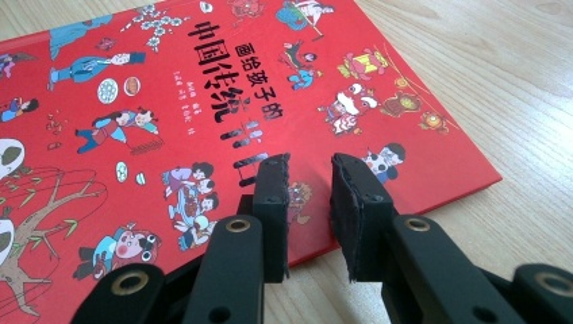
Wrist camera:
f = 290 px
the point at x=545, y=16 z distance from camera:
7.0 in
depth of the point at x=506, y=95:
5.9 in
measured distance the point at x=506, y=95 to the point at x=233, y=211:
5.8 in
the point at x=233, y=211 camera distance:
4.4 in
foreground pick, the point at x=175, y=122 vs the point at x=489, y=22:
the point at x=175, y=122
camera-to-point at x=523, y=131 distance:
5.4 in
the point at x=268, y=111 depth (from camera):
5.3 in
